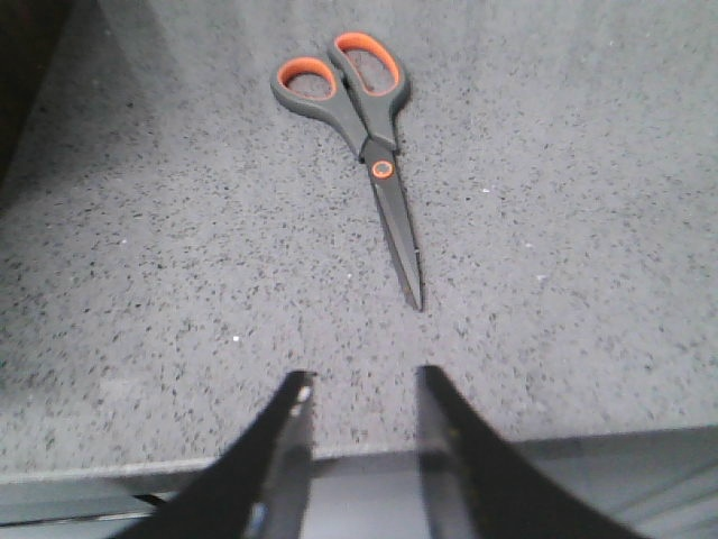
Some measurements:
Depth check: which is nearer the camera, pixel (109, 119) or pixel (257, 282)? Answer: Pixel (257, 282).
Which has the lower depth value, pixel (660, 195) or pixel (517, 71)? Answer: Pixel (660, 195).
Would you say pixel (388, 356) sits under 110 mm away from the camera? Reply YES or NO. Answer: NO.
